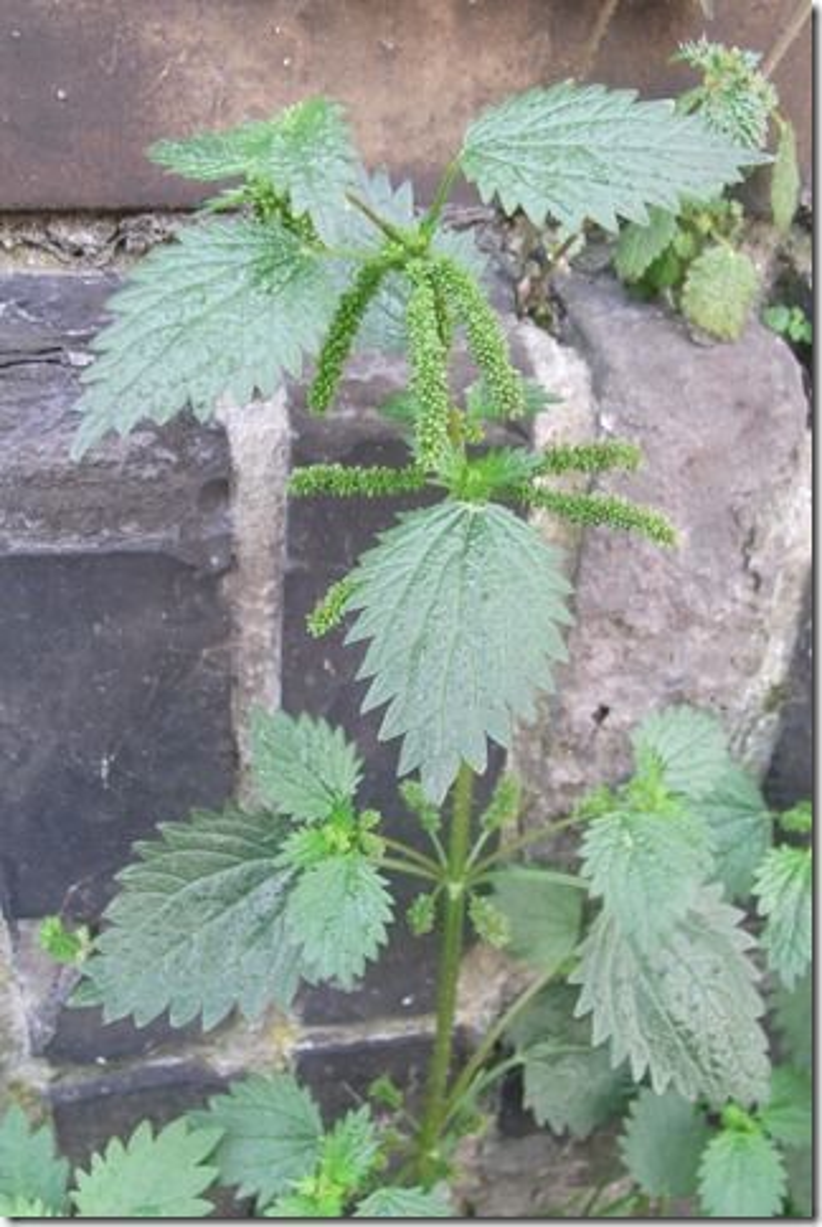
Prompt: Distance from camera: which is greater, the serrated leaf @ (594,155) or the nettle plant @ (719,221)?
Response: the nettle plant

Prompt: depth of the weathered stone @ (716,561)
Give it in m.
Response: 0.650 m

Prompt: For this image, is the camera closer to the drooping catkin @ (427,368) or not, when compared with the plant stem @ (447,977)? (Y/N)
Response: Y

